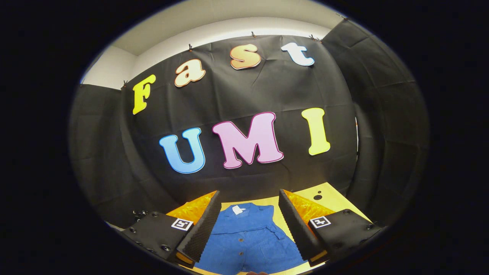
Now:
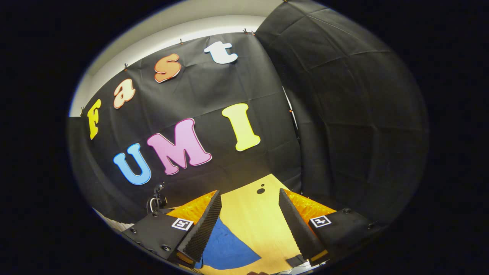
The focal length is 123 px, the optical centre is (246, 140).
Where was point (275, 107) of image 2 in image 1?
[344, 118]
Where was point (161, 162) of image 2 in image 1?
[222, 153]
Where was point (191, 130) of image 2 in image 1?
[271, 125]
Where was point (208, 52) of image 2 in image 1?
[286, 51]
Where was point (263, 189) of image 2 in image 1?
[320, 196]
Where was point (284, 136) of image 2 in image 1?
[347, 147]
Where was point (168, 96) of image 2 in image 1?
[246, 85]
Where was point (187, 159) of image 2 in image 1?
[255, 154]
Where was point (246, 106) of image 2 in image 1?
[322, 111]
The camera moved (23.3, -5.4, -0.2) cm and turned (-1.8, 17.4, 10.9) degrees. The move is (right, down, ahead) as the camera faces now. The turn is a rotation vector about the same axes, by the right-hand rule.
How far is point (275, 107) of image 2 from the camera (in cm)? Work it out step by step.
Match in image 1: (344, 118)
Lens distortion: too large to triangulate
Estimated depth ≈ 84.7 cm
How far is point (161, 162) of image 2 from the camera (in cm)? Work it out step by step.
Match in image 1: (222, 153)
Lens distortion: too large to triangulate
Estimated depth ≈ 65.8 cm
